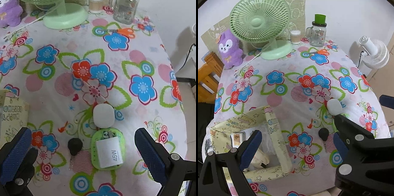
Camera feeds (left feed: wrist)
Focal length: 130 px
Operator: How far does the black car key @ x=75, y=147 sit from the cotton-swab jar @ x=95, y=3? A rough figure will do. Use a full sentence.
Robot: The actual distance between the cotton-swab jar @ x=95, y=3 and the black car key @ x=75, y=147 is close to 48 cm.
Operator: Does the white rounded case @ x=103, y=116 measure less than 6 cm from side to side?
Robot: yes
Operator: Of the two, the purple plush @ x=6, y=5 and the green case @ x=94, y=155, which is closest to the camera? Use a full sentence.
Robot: Comparing the purple plush @ x=6, y=5 and the green case @ x=94, y=155, the smaller distance from the camera belongs to the green case.
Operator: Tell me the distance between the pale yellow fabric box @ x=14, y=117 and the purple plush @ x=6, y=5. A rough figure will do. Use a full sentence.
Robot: Measured point to point, the pale yellow fabric box @ x=14, y=117 and the purple plush @ x=6, y=5 are 44 cm apart.
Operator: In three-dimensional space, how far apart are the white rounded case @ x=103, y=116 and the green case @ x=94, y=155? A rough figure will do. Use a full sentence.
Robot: In the real scene, the white rounded case @ x=103, y=116 and the green case @ x=94, y=155 are separated by 9 cm, point to point.
